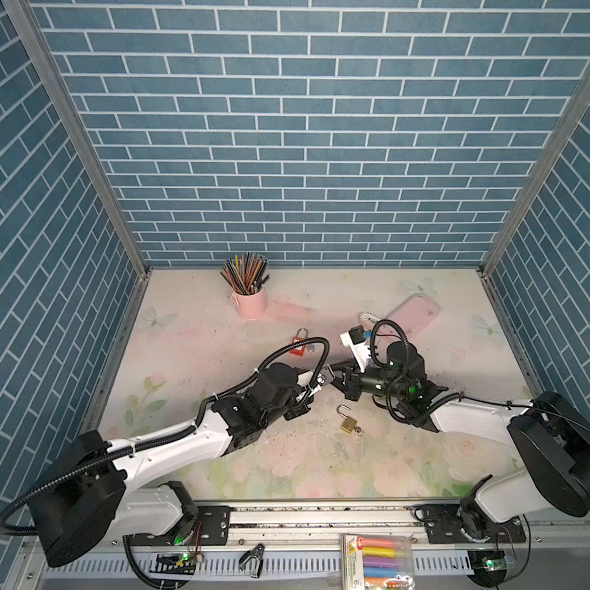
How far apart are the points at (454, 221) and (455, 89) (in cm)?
39.9
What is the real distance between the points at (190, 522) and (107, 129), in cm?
91.6
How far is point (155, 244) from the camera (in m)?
1.196
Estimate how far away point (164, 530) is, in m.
0.624
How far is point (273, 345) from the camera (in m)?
1.042
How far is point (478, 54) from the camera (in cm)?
78.6
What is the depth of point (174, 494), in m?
0.649
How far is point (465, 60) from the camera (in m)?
0.795
